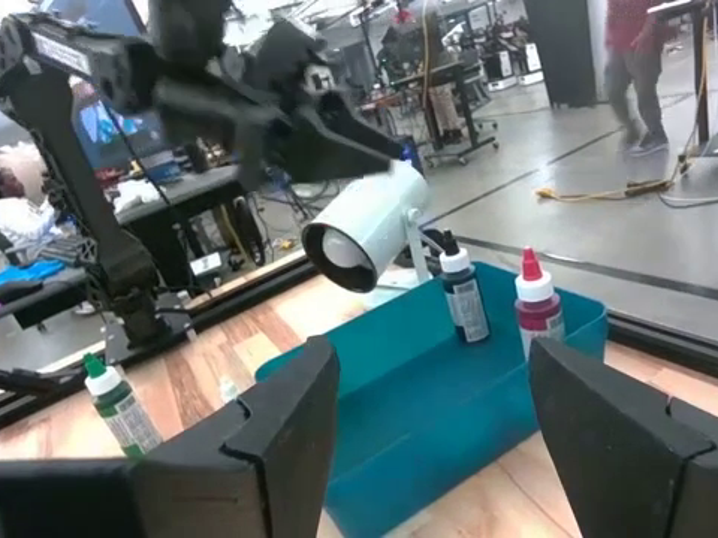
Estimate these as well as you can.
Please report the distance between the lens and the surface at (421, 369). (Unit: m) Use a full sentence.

The range from the camera to the surface at (421, 369) is 0.481 m.

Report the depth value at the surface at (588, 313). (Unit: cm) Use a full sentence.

The surface at (588, 313) sits 37.8 cm from the camera.

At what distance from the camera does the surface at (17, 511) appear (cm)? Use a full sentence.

The range from the camera to the surface at (17, 511) is 3.7 cm.

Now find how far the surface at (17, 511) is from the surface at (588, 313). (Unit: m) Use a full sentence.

The surface at (17, 511) lies at a distance from the surface at (588, 313) of about 0.401 m.

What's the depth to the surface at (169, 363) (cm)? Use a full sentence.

The surface at (169, 363) sits 68.9 cm from the camera.

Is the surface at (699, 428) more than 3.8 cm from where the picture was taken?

yes

